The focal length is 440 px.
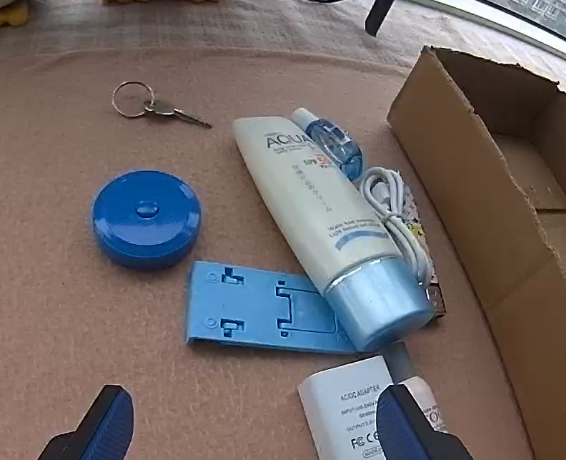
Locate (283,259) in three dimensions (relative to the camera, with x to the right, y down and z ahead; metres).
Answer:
(0.000, 0.014, 0.205)

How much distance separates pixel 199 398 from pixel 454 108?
19.4cm

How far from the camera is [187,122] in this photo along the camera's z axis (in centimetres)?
24.3

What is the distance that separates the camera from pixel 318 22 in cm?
36.8

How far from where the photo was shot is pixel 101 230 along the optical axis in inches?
6.88

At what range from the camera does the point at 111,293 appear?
0.173m

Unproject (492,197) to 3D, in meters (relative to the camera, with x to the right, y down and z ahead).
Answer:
(0.106, -0.018, 0.204)

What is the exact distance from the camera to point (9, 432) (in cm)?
12.8

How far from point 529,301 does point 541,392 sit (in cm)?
4.5

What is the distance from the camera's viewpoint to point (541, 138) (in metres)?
0.328

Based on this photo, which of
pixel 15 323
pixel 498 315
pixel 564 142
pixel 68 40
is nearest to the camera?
pixel 15 323

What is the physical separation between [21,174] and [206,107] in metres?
0.114

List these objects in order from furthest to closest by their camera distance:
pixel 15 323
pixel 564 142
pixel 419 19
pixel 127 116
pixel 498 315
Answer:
pixel 419 19 → pixel 564 142 → pixel 127 116 → pixel 498 315 → pixel 15 323

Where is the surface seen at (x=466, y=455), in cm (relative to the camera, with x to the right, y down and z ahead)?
(3.9, 4.5, 7.7)

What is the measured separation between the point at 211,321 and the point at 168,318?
0.064ft

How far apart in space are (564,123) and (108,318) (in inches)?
14.14

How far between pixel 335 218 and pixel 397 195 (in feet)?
0.167

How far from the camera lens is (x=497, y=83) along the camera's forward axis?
0.287m

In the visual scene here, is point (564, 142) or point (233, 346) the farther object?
point (564, 142)

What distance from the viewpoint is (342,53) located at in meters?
0.344

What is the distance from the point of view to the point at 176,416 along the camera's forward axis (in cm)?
15.2

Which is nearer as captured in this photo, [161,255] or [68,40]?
[161,255]

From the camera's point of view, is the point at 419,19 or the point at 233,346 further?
the point at 419,19
